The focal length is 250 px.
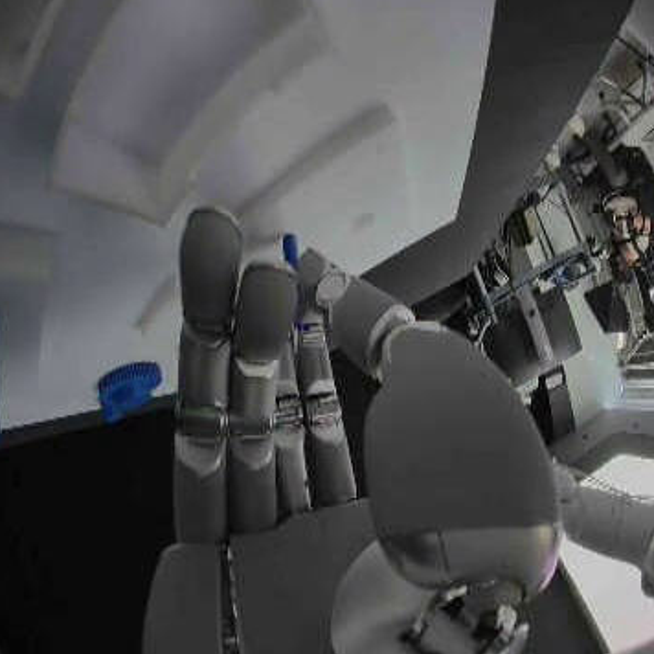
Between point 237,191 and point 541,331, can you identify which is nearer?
point 237,191

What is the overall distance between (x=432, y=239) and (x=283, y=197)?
0.677ft

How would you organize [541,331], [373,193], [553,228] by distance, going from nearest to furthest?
1. [373,193]
2. [541,331]
3. [553,228]

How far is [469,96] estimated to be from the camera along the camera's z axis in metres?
0.09

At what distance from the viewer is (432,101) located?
0.296 feet

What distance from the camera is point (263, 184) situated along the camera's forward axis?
101 mm

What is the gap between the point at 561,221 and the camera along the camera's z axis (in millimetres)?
2041

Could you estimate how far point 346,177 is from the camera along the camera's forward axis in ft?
0.37

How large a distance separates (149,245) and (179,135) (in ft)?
0.16

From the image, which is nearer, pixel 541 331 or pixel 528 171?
pixel 528 171

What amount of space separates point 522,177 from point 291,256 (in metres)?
0.24

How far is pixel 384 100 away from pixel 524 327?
1.31 meters

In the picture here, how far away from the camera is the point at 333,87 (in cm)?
7.4

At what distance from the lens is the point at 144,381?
0.18m

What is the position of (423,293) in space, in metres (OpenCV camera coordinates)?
(0.211, -0.063, 0.518)

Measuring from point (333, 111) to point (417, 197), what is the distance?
10.0 cm

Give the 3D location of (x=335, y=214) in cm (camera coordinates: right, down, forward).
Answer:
(0.4, -5.2, 13.7)

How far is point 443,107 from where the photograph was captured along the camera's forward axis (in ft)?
0.31

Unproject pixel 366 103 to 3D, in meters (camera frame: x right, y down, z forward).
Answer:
(0.014, -0.072, 0.084)

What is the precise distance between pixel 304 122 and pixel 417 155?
0.07 metres

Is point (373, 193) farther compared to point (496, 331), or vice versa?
point (496, 331)

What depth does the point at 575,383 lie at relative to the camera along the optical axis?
215.6 centimetres

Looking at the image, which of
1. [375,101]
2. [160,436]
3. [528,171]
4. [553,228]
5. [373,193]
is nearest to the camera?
[375,101]
